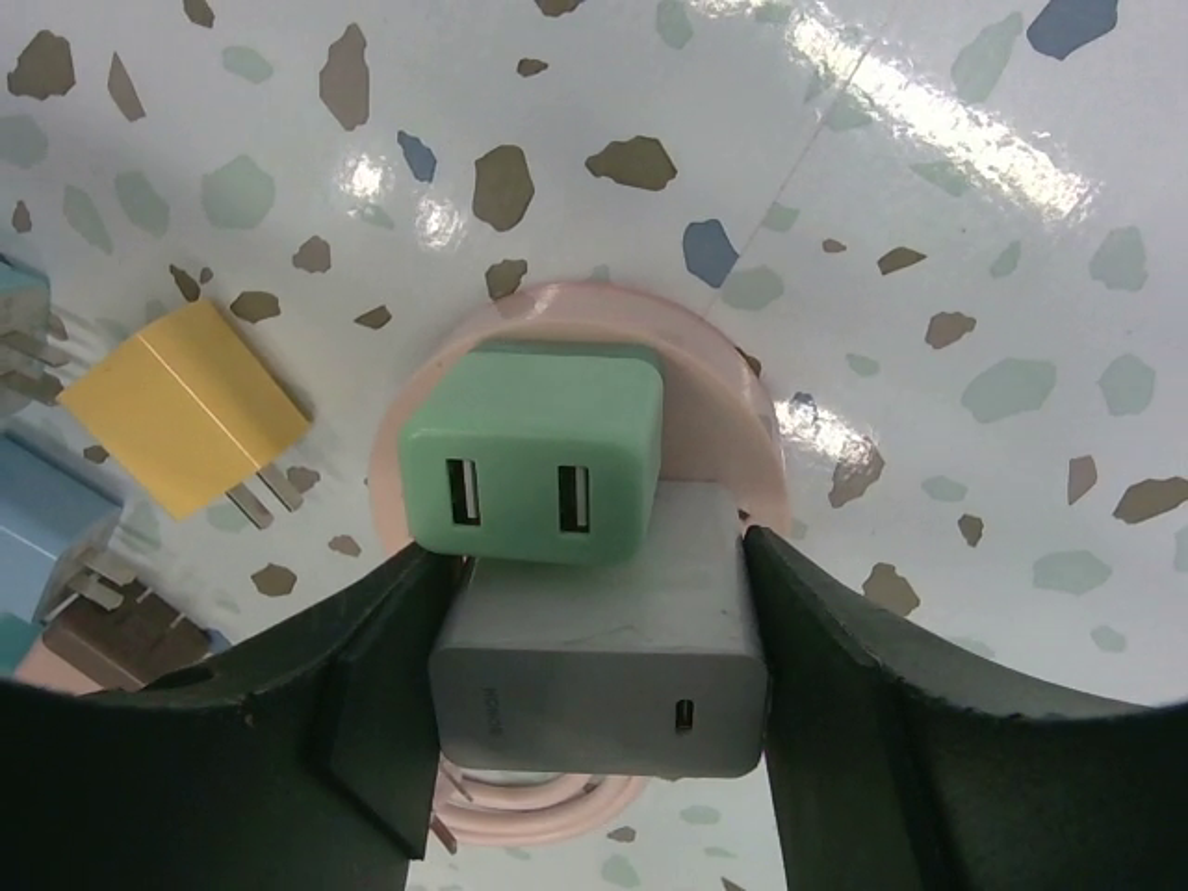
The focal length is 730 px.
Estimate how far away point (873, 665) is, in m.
0.080
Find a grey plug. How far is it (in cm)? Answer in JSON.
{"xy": [604, 678], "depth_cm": 11.4}
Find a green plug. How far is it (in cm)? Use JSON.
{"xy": [533, 464], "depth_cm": 11.3}
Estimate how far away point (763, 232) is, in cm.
16.4
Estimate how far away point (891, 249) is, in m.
0.162
